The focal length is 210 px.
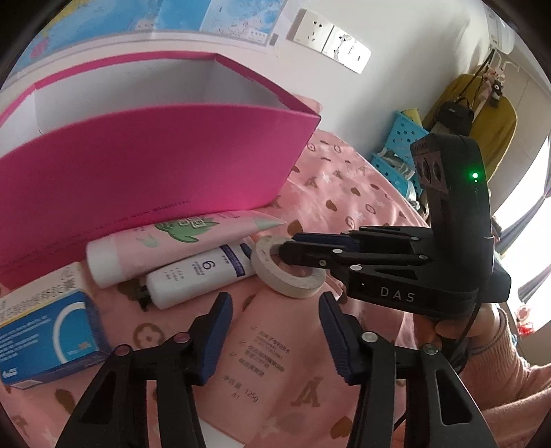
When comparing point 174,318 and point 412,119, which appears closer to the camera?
point 174,318

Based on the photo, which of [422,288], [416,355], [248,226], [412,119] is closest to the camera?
[416,355]

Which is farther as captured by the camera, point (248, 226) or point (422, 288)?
point (248, 226)

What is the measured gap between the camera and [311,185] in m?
0.264

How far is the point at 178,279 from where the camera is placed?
11.7cm

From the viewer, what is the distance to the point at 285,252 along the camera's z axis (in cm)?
15.7

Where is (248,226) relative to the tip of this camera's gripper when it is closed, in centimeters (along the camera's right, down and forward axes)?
(-2.0, -4.5, 2.2)

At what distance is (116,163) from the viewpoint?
3.19 inches

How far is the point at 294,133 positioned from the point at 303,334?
14.0cm

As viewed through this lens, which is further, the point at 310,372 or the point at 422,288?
the point at 310,372

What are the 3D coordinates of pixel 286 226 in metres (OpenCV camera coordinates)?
(0.010, -0.015, 0.203)

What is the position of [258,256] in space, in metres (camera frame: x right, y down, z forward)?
(-0.012, 0.011, 0.146)

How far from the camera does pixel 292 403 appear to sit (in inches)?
4.24

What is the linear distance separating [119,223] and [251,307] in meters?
0.104

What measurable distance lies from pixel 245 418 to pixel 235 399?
12 mm

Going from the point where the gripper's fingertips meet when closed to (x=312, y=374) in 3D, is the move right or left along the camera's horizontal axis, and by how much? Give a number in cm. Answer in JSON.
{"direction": "right", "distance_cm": 2.6}

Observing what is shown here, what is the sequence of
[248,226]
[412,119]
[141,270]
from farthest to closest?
[412,119]
[248,226]
[141,270]

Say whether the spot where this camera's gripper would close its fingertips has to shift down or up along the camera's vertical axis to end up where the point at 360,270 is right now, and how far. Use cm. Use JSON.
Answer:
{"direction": "up", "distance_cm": 1.9}

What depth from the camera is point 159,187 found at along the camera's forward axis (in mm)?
114

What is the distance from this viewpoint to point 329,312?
95 mm

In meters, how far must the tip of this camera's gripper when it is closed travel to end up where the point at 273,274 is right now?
0.015

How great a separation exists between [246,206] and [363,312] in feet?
0.474

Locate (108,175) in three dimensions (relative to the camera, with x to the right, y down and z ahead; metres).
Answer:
(-0.089, -0.035, 0.083)

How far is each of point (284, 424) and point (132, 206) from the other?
0.168m

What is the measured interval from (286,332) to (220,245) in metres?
0.073

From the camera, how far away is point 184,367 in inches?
2.41

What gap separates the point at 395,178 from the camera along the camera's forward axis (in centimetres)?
72.0
